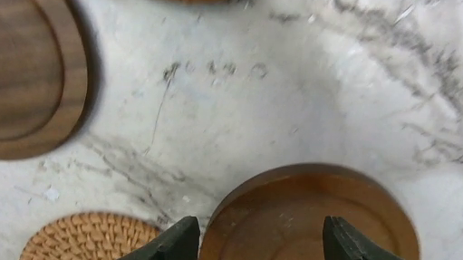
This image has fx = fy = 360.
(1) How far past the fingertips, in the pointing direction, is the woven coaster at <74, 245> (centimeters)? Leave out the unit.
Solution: 0.8
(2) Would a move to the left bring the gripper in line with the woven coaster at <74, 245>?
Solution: yes
